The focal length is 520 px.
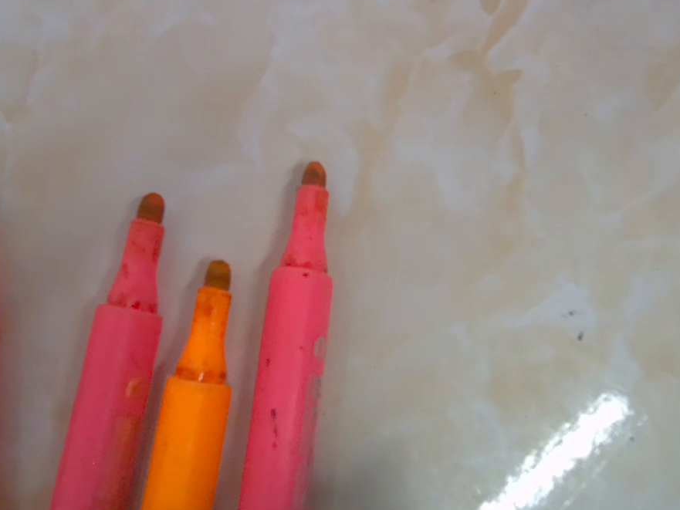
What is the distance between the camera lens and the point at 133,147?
13.3 centimetres

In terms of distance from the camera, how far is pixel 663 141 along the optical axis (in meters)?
0.144

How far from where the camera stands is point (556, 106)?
0.471ft

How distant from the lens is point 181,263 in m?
0.128

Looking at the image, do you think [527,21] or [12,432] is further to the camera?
[527,21]

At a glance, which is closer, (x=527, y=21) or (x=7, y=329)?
(x=7, y=329)

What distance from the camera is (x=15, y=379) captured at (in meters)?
0.120

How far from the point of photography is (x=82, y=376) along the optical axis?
0.112 m

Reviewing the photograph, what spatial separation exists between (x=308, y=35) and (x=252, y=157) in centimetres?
3.5

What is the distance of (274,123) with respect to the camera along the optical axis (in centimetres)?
13.7

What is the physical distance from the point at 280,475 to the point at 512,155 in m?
0.095

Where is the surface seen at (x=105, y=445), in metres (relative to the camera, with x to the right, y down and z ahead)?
(-0.050, 0.038, 0.109)

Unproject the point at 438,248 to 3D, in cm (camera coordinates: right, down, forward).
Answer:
(2.5, -0.1, 13.4)

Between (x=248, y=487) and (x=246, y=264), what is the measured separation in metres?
0.049

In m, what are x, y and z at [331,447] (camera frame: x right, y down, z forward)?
(-0.002, 0.044, 0.123)

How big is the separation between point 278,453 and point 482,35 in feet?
0.378

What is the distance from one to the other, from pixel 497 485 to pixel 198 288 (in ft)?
0.281

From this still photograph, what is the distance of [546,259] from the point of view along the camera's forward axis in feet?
0.444

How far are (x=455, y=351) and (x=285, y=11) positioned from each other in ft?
0.314

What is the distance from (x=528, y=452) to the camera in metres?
0.126

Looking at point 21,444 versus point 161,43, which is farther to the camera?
point 161,43
